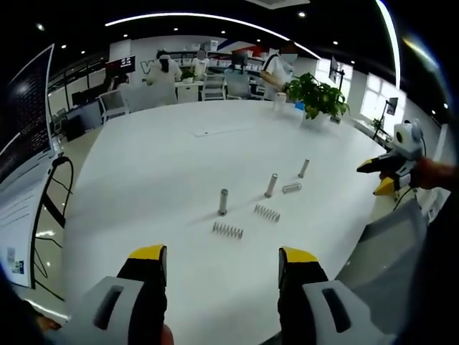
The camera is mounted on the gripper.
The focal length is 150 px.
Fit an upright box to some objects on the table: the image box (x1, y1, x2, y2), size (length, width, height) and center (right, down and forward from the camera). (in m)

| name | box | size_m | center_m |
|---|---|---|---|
| metal bolt | [218, 189, 228, 216] | [0.011, 0.007, 0.059] | [-0.012, 0.056, 0.261] |

